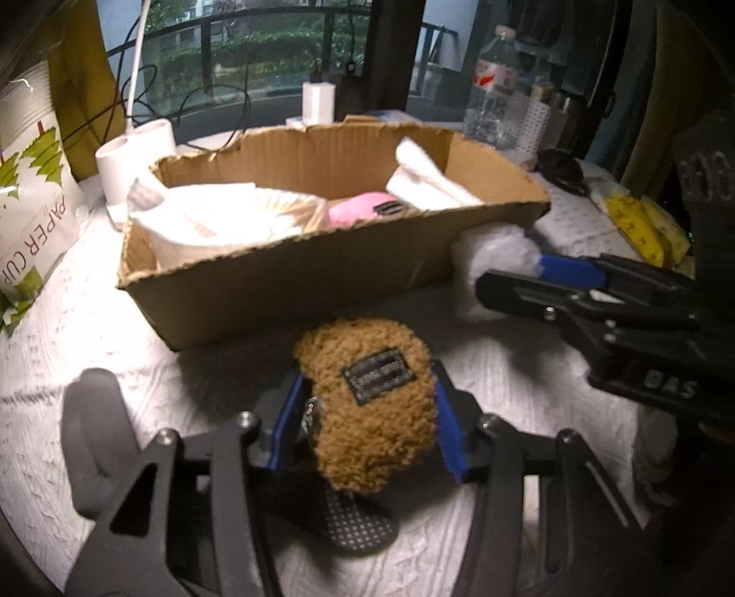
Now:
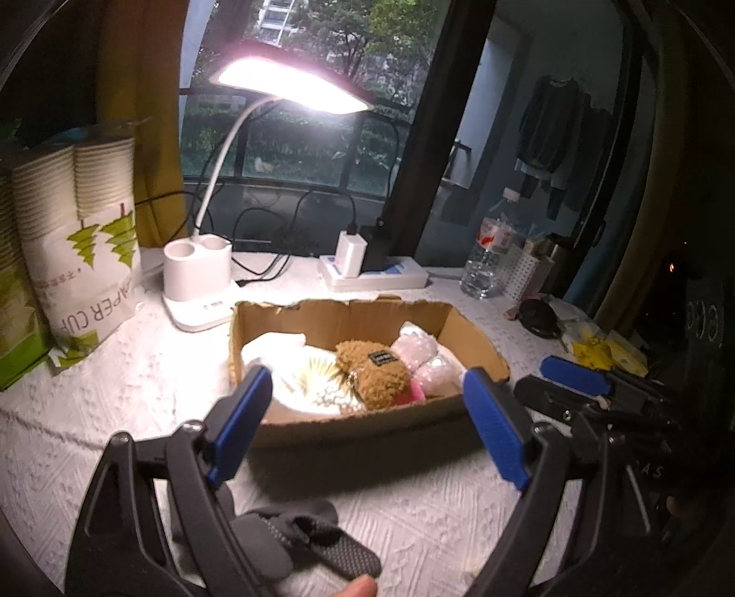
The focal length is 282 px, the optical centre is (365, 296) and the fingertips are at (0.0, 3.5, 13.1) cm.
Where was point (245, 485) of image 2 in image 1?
[178, 404]
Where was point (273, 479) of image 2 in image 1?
[214, 386]
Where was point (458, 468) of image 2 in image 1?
[497, 346]
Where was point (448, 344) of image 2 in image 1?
[458, 180]
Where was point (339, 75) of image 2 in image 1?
out of view
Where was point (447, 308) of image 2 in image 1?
[447, 135]
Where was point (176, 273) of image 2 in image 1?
[110, 170]
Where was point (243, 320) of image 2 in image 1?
[170, 181]
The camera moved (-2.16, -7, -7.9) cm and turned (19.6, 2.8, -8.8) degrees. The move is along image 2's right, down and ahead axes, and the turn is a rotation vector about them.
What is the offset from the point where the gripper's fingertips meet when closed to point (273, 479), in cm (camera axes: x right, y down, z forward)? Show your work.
In image 1: (214, 386)
Lens distortion: noticeable, but triangulation still works here
Corrected for the turn = (214, 386) rotated by (-19.6, -2.8, 8.8) degrees = (143, 482)
Shift in x = 143 − 273 = -130 px
Pixels from centre = 143 − 365 = -222 px
Depth = (focal length × move right − pixels from centre × move ahead) / shift = (282 × (-2.16) − (-222) × (-7.9)) / (-130) = (-609.12 − 1753.8) / (-130) = -2362.92 / (-130) = 18.2 cm
Right of the camera ≈ -7.4 cm
Down from the camera ≈ 14.6 cm
Offset = (right, down, depth) − fingertips = (-7.4, 14.6, 18.2) − (0.0, 3.5, 13.1) = (-7.4, 11.1, 5.1) cm
Would closing now pinch that exact spot? no
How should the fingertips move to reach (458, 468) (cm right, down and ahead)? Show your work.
In image 1: (497, 346)
Lens distortion: too large to triangulate
Estimated depth ≈ 22.4 cm
Right of the camera ≈ 8.9 cm
Down from the camera ≈ 16.5 cm
Offset = (right, down, depth) − fingertips = (8.9, 16.5, 22.4) − (0.0, 3.5, 13.1) = (8.9, 13.0, 9.3) cm
Would closing now pinch that exact spot? no
